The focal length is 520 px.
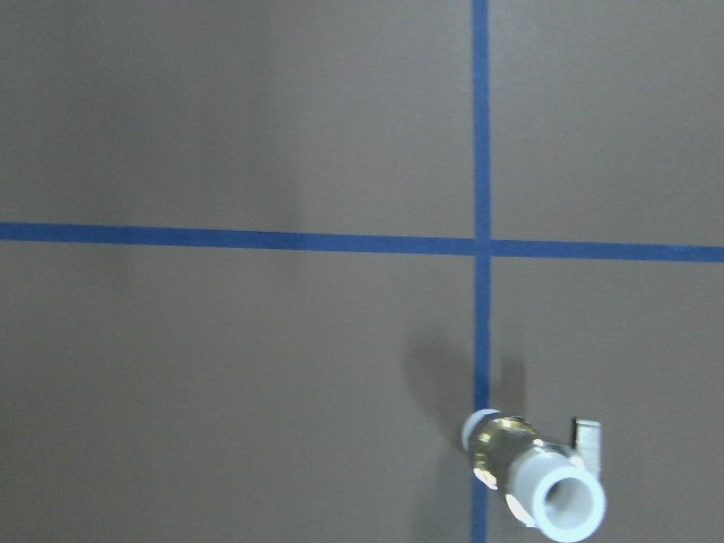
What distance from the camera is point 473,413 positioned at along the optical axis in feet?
1.038

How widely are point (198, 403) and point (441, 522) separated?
0.161 meters

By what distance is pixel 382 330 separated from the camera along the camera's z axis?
1.016 feet

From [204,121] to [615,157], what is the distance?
0.806ft

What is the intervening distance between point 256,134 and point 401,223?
98 mm

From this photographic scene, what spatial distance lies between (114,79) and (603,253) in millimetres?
302

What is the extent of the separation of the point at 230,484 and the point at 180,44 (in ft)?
0.826

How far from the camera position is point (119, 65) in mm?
291

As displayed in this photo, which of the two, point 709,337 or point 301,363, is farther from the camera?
point 709,337

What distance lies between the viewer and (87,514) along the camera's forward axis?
296 millimetres

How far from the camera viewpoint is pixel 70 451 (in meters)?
0.294

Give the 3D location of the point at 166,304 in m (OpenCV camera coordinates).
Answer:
(-0.110, 0.018, 0.297)

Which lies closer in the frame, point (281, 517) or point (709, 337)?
point (281, 517)

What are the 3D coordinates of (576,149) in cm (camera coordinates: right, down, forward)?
(13.0, -7.5, 31.8)

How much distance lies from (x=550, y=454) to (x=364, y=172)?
178 mm

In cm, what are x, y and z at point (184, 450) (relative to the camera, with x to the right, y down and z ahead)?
(-10.1, 10.1, 30.1)

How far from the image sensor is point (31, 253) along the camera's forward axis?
0.289m

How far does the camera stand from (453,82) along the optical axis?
0.309m

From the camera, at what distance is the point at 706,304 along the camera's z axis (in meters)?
0.329

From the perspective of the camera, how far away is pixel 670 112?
0.322 meters
